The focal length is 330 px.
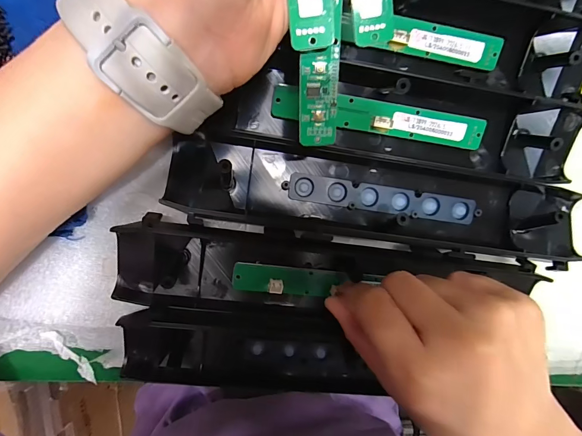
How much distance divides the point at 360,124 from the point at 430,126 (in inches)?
1.81

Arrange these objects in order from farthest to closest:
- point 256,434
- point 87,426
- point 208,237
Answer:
point 87,426, point 256,434, point 208,237

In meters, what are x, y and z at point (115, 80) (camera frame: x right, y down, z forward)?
(-0.056, -0.044, 0.106)

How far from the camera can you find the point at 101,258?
204mm

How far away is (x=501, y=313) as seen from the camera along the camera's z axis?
0.462 feet

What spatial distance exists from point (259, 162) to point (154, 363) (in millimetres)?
146

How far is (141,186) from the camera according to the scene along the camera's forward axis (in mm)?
206

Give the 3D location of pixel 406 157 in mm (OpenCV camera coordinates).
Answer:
(77, -41, 225)

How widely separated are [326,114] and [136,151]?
0.09 metres

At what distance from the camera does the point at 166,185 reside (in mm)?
199

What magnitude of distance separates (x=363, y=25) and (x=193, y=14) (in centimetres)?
8.6

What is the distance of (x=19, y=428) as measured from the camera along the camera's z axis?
44.3cm

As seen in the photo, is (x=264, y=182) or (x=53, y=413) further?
(x=53, y=413)

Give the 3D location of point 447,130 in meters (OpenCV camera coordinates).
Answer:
(0.101, -0.057, 0.218)

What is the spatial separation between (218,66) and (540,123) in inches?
8.71

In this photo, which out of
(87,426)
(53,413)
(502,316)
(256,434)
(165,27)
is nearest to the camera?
(165,27)

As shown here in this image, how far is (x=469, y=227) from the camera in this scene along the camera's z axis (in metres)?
0.23

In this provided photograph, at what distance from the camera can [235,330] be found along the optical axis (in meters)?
0.22

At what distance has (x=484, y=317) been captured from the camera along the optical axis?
0.459ft

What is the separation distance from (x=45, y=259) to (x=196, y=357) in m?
0.11

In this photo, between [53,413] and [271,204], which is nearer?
[271,204]

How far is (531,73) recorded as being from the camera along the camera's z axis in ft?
0.76
